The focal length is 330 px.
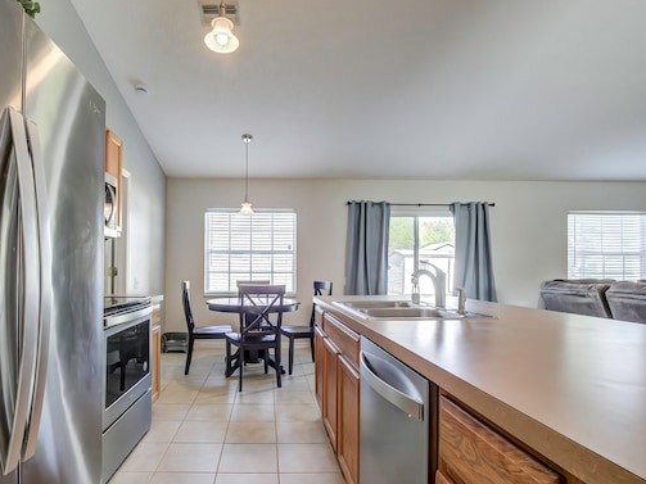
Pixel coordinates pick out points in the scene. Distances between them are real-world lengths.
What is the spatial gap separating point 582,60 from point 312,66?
2.42 meters

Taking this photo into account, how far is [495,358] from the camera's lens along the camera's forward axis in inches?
33.6

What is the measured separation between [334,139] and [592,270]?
4.65m

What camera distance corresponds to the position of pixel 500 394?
2.01 feet

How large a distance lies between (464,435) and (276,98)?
3388 millimetres

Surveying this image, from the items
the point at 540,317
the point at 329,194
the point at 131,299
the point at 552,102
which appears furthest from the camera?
the point at 329,194

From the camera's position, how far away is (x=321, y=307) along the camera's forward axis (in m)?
2.25

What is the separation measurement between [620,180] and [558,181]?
0.96 metres

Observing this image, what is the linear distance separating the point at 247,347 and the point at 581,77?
4091 mm

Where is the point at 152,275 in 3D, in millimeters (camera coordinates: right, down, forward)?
(-2239, 437, 4084)

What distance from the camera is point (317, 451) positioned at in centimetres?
202

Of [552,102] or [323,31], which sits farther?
[552,102]

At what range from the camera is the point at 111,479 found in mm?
1618

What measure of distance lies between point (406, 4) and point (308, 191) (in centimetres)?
279

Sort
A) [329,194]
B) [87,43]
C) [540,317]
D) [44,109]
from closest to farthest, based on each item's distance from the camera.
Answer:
[44,109], [540,317], [87,43], [329,194]

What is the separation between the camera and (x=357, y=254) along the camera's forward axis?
16.3 feet

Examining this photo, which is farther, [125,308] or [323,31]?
[323,31]

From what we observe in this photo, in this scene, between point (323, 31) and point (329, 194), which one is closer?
point (323, 31)

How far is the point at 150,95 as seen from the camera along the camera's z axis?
3.25m

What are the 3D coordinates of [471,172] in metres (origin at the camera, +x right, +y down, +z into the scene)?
(2.14, -1.01, 5.16)

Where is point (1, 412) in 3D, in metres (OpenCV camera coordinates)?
(-0.69, 0.36, 0.63)

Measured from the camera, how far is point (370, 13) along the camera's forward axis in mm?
2636

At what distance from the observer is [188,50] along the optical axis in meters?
2.80
